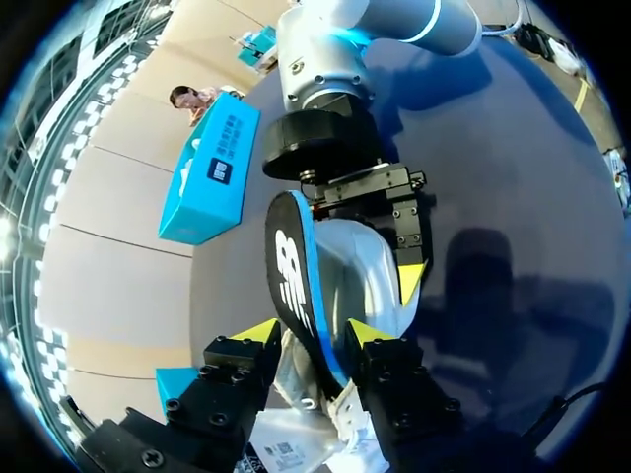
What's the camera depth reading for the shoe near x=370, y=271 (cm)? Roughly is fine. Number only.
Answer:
13
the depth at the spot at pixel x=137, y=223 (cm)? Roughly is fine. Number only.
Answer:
130
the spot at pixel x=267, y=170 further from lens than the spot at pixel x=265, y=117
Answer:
no
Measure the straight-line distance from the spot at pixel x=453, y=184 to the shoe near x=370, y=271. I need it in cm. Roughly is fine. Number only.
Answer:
14
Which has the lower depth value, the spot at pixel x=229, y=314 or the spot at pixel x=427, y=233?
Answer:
spot at pixel x=427, y=233
